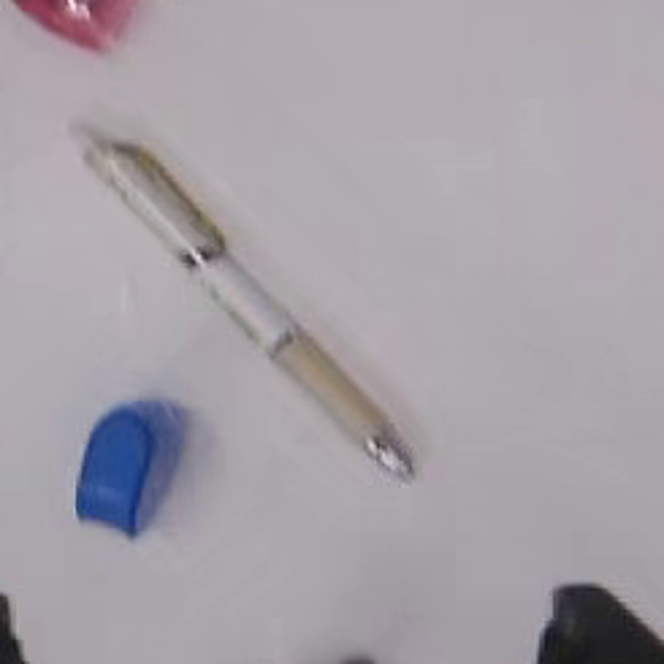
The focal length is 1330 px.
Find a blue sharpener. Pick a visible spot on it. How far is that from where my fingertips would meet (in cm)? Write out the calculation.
Where the fingertips would meet: pixel (273, 629), depth ≈ 12.1 cm
Blue sharpener: pixel (134, 443), depth ≈ 36.1 cm
Forward = object depth - fingertip depth = 36.1 - 12.1 = 24.0 cm
Right of the fingertips ≈ -4.0 cm
Down from the fingertips ≈ 0.0 cm
Distance = √(forward² + right² + down²) = √(24.0² + (-4.0)² + 0.0²) = 24.3 cm
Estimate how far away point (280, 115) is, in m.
0.395
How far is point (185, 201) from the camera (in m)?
0.396
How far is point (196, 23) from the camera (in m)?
0.402
